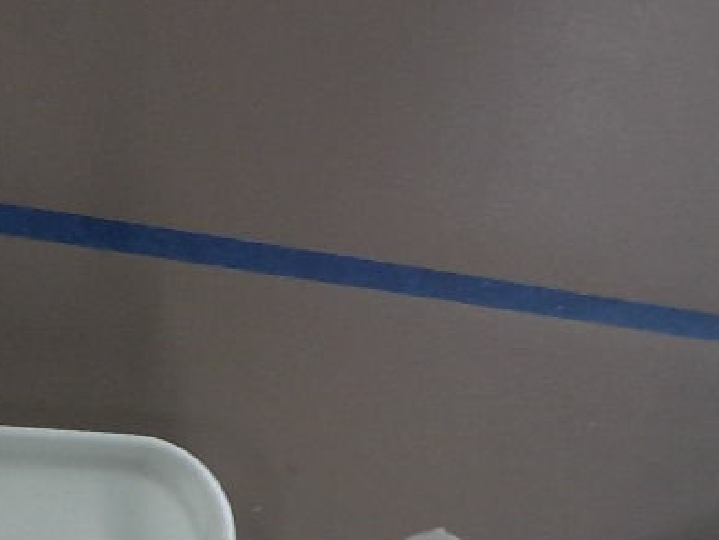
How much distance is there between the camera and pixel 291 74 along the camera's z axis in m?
0.295

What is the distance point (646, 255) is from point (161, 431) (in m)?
0.180

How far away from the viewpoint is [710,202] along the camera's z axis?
0.317m

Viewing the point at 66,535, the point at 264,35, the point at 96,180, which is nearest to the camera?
the point at 66,535

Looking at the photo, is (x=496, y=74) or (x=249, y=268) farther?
(x=496, y=74)

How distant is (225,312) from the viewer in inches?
10.84

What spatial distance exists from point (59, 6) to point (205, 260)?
0.096 m

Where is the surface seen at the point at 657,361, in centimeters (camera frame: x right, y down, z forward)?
(10.6, 3.3, 30.2)

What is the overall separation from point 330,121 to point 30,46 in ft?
0.326

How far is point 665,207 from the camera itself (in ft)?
1.028

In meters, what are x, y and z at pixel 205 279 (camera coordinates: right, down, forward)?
(-0.050, 0.003, 0.276)

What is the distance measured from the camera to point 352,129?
29.6 cm

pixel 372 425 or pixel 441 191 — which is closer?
pixel 372 425

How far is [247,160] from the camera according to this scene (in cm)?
28.6

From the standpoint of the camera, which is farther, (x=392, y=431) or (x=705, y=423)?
(x=705, y=423)

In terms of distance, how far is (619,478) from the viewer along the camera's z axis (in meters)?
0.291

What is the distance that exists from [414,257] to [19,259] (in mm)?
127

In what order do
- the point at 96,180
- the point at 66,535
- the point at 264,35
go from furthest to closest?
the point at 264,35
the point at 96,180
the point at 66,535

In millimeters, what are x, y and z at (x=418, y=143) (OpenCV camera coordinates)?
(20, -43, 299)

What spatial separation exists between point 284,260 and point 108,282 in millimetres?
56

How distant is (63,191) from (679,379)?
220mm

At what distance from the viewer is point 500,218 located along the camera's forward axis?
0.985 ft

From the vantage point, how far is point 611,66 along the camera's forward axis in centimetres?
32.0
